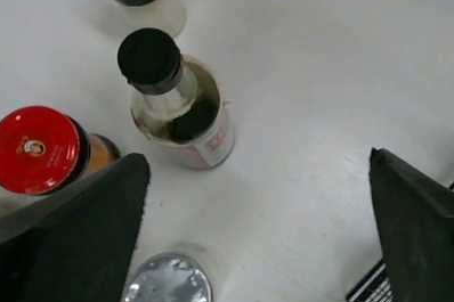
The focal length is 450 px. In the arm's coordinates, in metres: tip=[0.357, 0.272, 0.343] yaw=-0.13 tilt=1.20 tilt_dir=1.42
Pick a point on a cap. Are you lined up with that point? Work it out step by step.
Cap: at (37, 153)
Where the gripper would land if lowered straight down: (255, 223)
Offset right in the picture: about -0.159 m
Offset up in the picture: about 0.041 m
Picture right, in the arm's axes = (cos(yaw), sin(yaw)) = (cos(-0.13), sin(-0.13)) = (0.992, -0.130)
Picture up, in the arm's axes = (-sin(yaw), cos(yaw)) = (0.130, 0.992)
Move = offset right * picture right + offset up * picture up = -0.159 * (0.992, -0.130) + 0.041 * (0.130, 0.992) = (-0.152, 0.061) m
Target = tip + move = (0.357, 0.272) + (-0.152, 0.061) = (0.205, 0.333) m
Distance to move = sqrt((-0.152)^2 + 0.061^2) = 0.164 m
Lined up (within 0.02 m)? 0.164 >= 0.02, so no
